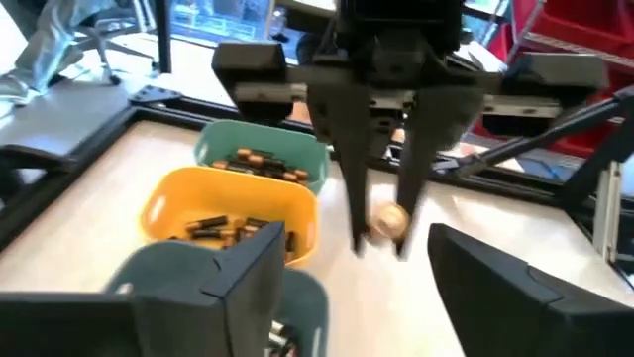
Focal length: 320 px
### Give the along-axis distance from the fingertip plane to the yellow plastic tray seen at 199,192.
22.3 centimeters along the approach axis.

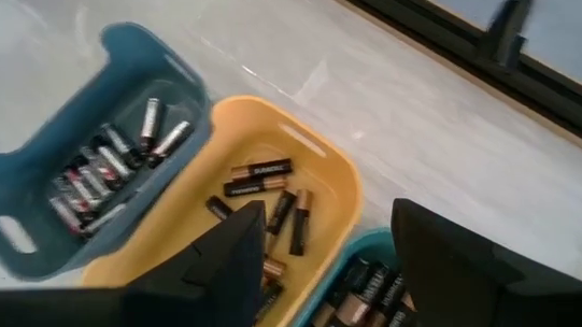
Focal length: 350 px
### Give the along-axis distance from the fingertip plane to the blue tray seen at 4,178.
11.7 centimeters along the approach axis.

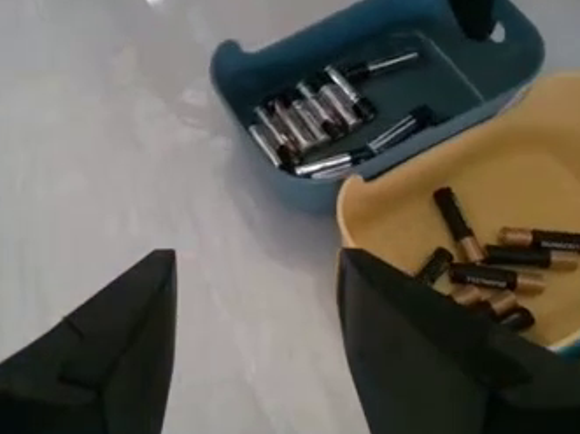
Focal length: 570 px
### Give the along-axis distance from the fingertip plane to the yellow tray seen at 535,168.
20.1 centimeters along the approach axis.

